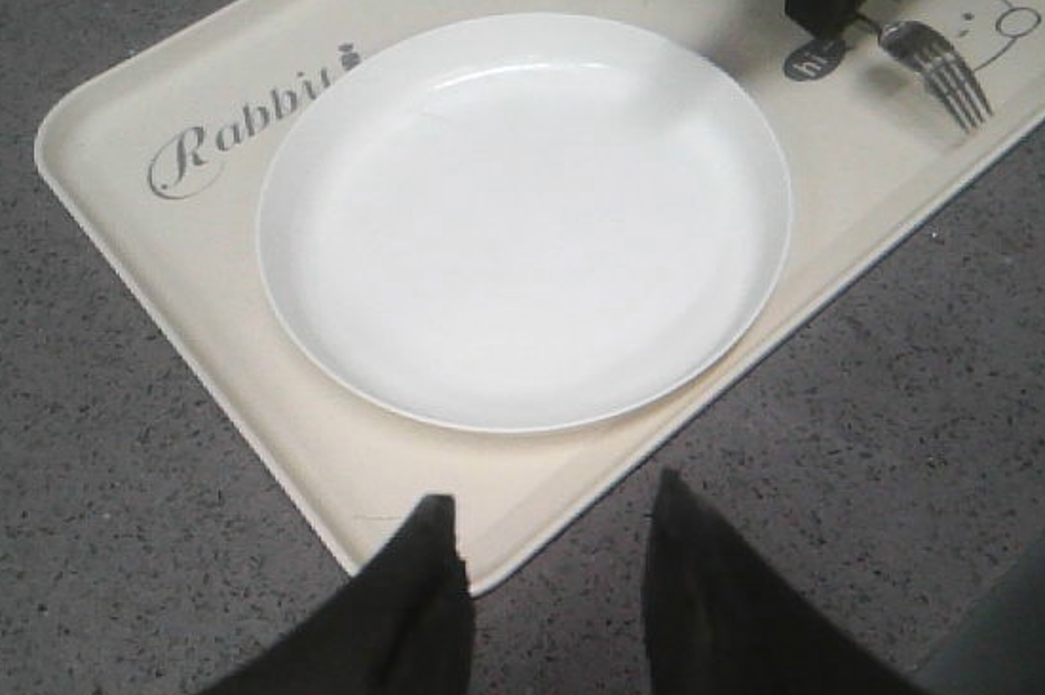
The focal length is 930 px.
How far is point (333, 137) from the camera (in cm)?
35.2
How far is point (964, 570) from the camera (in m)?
0.270
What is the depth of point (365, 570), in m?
0.098
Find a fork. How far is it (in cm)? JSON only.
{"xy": [912, 42], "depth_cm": 35.6}
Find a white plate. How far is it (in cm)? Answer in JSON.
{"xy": [523, 223], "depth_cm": 33.9}
